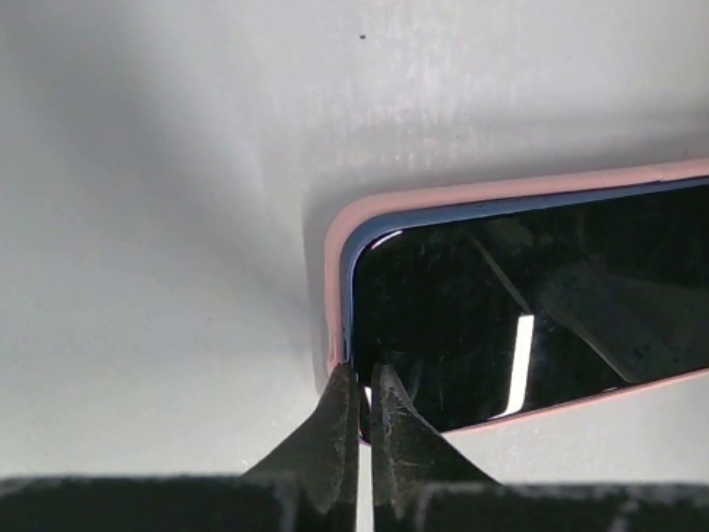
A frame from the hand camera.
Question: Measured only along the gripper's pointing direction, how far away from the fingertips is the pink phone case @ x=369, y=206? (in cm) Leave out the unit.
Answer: 2.6

